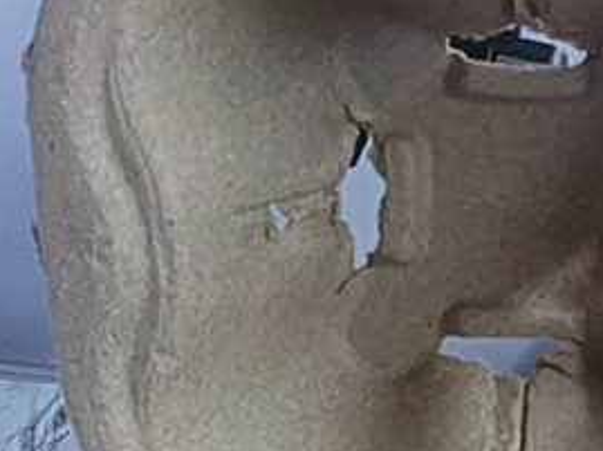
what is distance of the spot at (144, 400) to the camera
8.4 centimeters

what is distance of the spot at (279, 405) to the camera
9.8 centimeters

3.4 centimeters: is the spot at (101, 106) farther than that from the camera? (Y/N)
Y

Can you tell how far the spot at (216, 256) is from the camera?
8.7 centimeters

